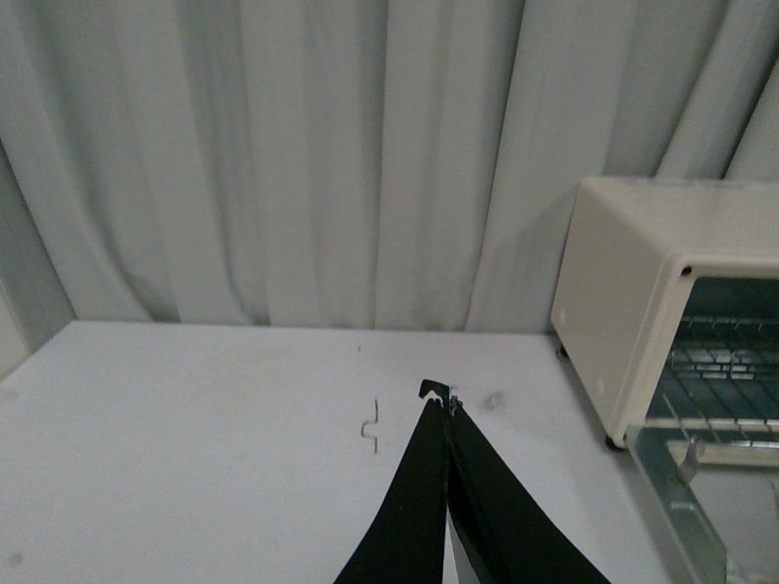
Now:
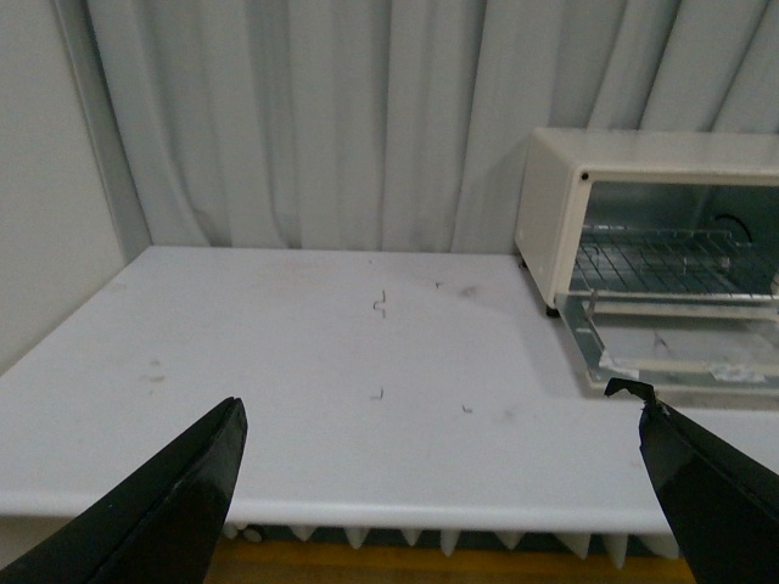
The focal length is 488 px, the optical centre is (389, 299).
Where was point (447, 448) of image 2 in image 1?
hidden
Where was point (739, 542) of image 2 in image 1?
on the gripper
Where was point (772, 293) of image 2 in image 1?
out of view
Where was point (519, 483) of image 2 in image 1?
hidden
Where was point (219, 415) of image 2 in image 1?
on the gripper
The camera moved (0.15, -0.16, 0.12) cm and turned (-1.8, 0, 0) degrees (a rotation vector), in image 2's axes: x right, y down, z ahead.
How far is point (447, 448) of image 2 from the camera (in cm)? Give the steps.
In image 1: hidden, so can't triangulate
Depth ≈ 42.4 cm
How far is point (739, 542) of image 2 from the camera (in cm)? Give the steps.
In image 1: it moves with the camera, so can't triangulate
Depth ≈ 7.4 cm
